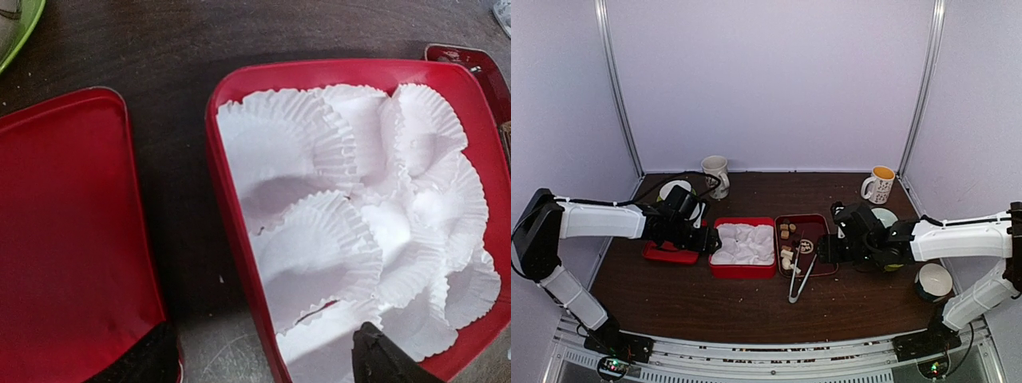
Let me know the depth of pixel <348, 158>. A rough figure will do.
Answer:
The camera is separated from pixel <348, 158> by 14 centimeters.
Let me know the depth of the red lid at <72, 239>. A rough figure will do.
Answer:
The camera is separated from the red lid at <72, 239> by 13 centimeters.
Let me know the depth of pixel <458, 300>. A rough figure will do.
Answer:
The camera is separated from pixel <458, 300> by 16 centimeters.
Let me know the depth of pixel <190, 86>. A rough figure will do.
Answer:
The camera is separated from pixel <190, 86> by 15 centimeters.
